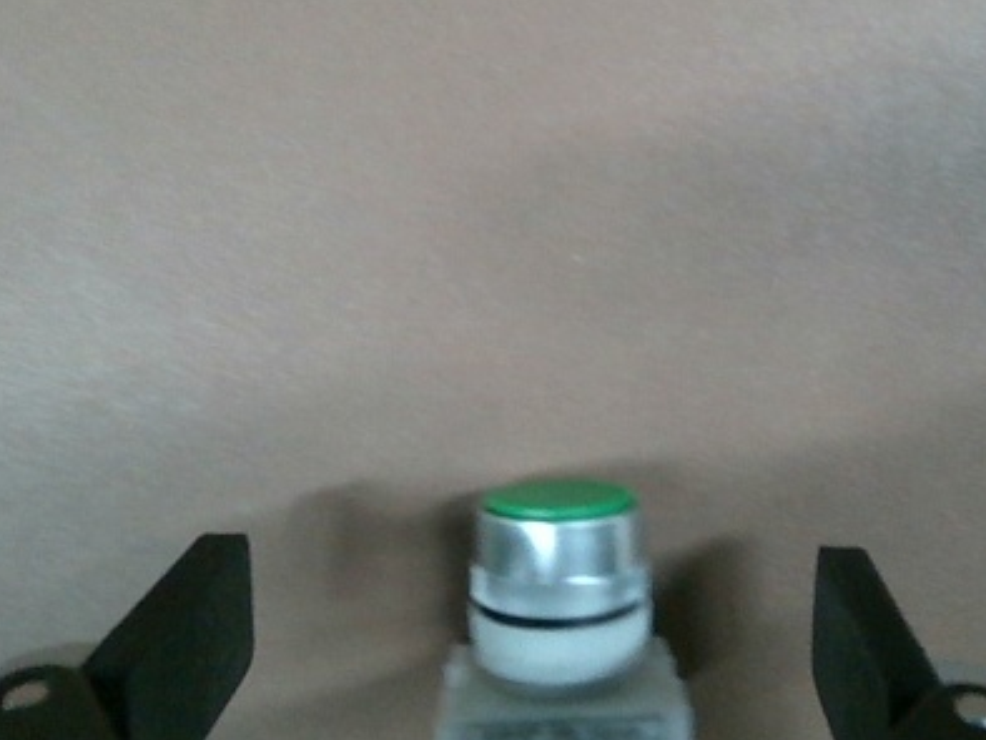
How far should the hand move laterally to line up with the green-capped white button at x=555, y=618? Right 0.5 centimeters.
